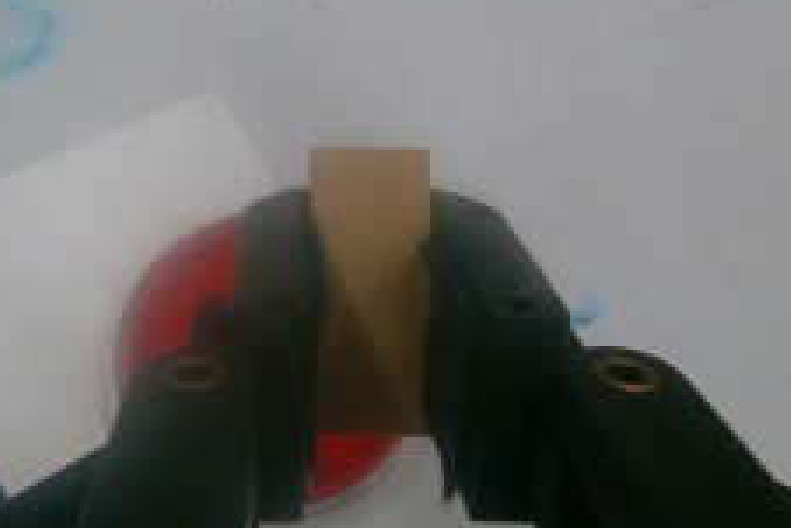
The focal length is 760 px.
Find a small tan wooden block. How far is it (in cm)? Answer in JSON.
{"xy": [369, 208], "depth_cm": 9.6}
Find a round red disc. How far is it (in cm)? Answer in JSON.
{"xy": [166, 312], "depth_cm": 19.4}
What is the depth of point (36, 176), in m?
0.22
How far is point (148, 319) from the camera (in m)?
0.19
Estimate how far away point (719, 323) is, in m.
0.22
